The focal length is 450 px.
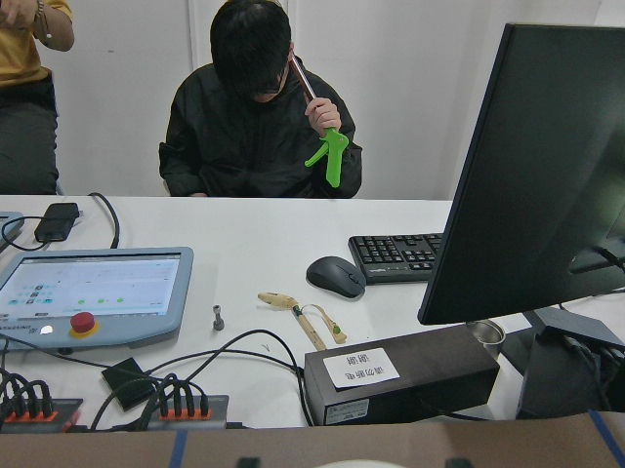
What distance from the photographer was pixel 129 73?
6.679ft

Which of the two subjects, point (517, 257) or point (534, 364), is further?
point (534, 364)

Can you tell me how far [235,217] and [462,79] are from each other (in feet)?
5.432

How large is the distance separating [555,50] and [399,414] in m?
0.414

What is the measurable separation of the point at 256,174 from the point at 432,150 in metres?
1.369

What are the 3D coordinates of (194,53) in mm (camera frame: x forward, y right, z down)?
(2017, -531, -803)

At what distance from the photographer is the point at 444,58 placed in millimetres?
2129

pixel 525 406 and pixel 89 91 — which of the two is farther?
pixel 89 91

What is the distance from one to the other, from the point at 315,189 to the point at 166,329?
0.758 m

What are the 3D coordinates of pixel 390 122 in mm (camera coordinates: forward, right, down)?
(2261, 383, -553)

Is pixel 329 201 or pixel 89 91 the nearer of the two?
pixel 329 201

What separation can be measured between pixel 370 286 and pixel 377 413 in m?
0.292

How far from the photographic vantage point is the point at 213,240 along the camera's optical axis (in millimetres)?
893

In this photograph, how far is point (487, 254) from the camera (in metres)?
0.464

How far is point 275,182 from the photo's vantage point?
1257 mm

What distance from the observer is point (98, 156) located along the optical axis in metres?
2.212

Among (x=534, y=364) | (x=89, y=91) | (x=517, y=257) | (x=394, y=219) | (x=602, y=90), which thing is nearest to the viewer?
(x=602, y=90)

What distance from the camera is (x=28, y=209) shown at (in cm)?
95.5

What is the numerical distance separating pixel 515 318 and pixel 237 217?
1.883ft

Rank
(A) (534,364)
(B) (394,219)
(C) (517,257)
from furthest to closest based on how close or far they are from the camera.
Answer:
(B) (394,219) > (A) (534,364) > (C) (517,257)

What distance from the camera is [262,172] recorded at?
49.86 inches

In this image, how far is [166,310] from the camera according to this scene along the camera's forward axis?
66.5 cm

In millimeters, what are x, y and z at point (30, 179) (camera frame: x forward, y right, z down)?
(1093, -686, -128)
